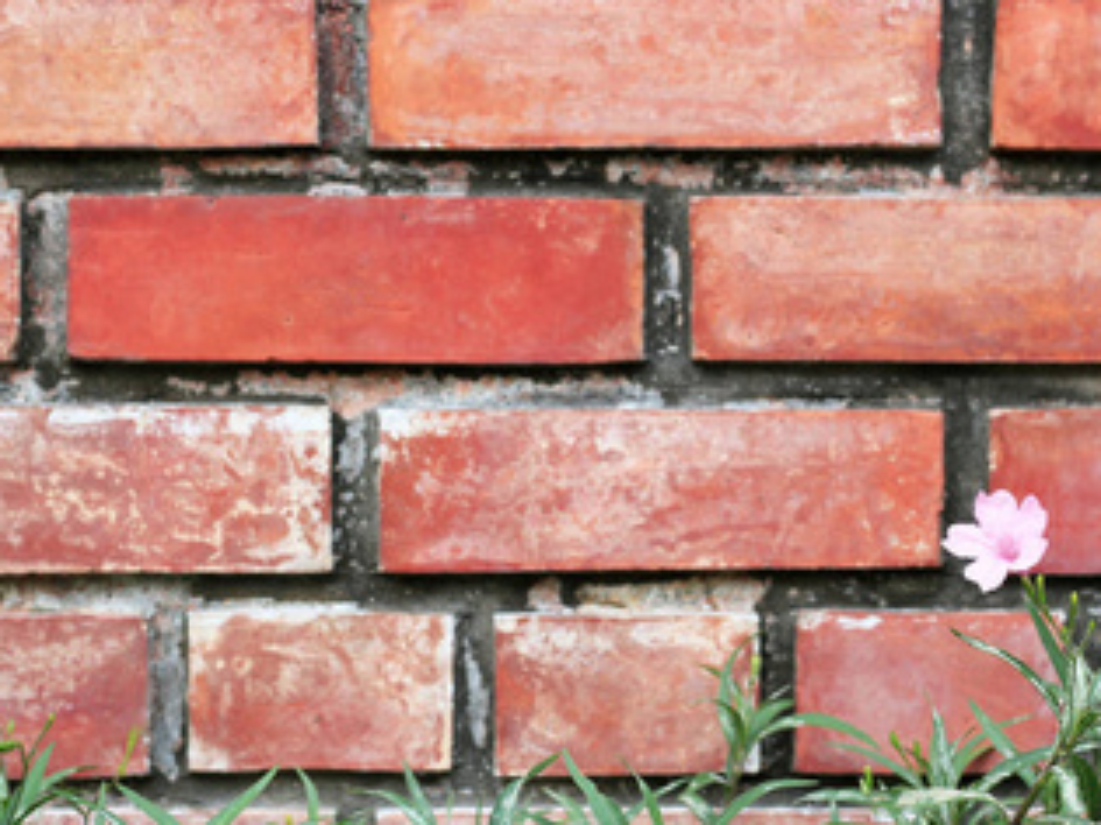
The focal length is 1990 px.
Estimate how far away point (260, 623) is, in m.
0.790
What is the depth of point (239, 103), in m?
0.779
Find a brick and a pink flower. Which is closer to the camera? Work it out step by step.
Brick: pixel (358, 281), depth ≈ 78.3 cm
Pink flower: pixel (1001, 540), depth ≈ 68.1 cm
Compare the depths: 68.1 < 78.3
Closer: pink flower
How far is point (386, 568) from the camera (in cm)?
78.7
